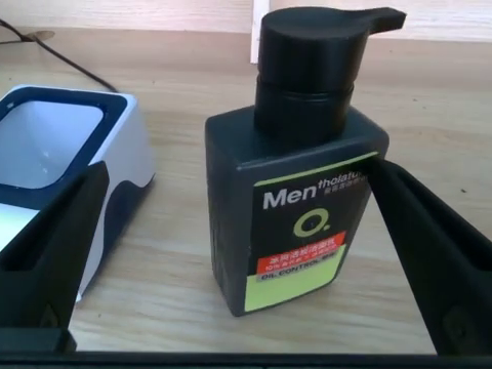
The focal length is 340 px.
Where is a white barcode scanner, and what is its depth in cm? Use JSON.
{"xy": [54, 129], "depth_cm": 21.4}
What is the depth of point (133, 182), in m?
0.212
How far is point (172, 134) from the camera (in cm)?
29.2
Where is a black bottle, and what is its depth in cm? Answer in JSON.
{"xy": [291, 145], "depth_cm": 10.7}
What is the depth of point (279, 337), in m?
0.163
